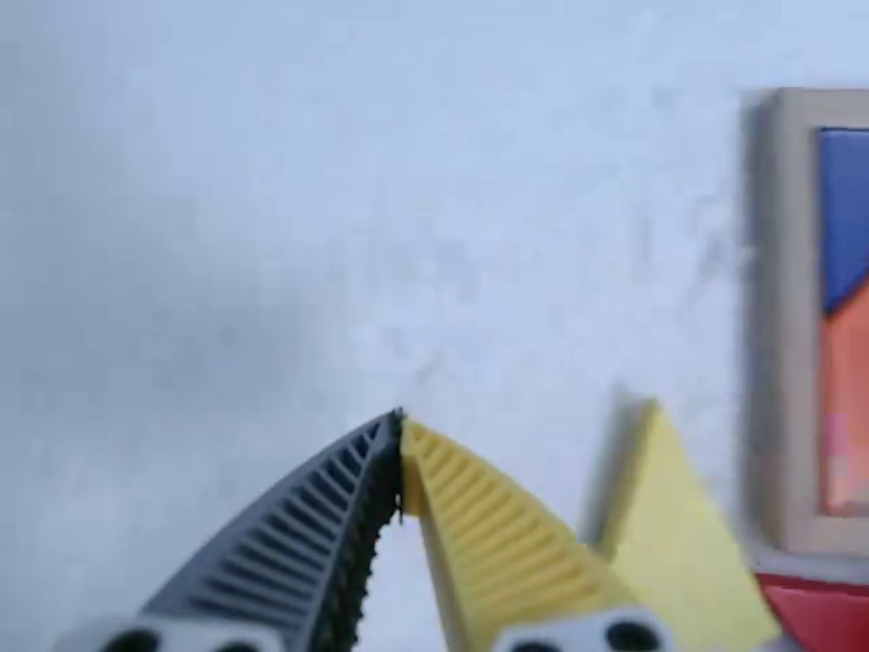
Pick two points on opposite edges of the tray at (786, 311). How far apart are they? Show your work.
Real span ~ 12.1 cm
Edges: (810, 88), (810, 550)
Span in pixels = 550 - 88 = 462 px
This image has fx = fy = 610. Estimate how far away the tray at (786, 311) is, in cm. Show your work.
Depth = focal length * real span / span in pixels = 610 * 12.1 / 462 = 16.0 cm
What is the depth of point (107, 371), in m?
0.160
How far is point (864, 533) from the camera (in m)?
0.158
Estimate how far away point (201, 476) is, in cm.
16.0
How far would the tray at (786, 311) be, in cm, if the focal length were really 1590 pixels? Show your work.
Depth = focal length * real span / span in pixels = 1590 * 12.1 / 462 = 41.6 cm
